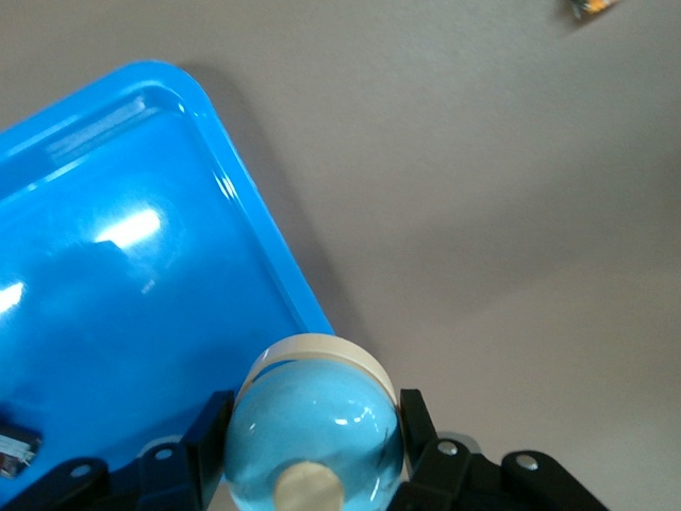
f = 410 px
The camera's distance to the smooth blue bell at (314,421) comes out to 4.7 in.
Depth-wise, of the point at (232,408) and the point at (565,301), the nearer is the point at (232,408).
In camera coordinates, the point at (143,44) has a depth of 10.3 in.
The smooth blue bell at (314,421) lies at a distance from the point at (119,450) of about 10.9 in.
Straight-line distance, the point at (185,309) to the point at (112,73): 6.1 in.
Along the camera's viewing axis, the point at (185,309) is 11.5 in out.
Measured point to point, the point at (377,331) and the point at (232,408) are 6.7 in apart.
